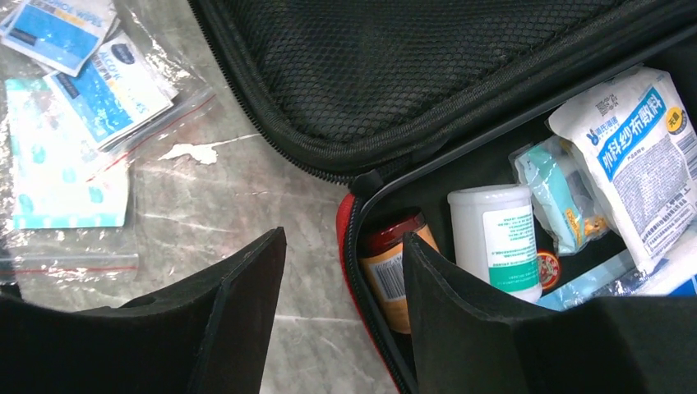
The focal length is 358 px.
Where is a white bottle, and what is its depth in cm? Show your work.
Position in the image: (493, 238)
Endpoints: (456, 250), (535, 241)
Apparent span = √((535 - 456)² + (250 - 241)²) = 80 px
Physical span ≈ 4.2 cm
Depth = focal length · physical span / apparent span = 358 · 4.2 / 80 = 18.8 cm
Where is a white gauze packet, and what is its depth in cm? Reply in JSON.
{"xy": [641, 157], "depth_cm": 21.0}
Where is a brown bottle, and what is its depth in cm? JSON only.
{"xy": [393, 268], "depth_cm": 18.3}
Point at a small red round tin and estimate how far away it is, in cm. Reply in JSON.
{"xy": [547, 269], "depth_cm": 22.7}
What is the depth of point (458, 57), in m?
0.144
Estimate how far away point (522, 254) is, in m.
0.189
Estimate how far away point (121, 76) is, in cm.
21.4
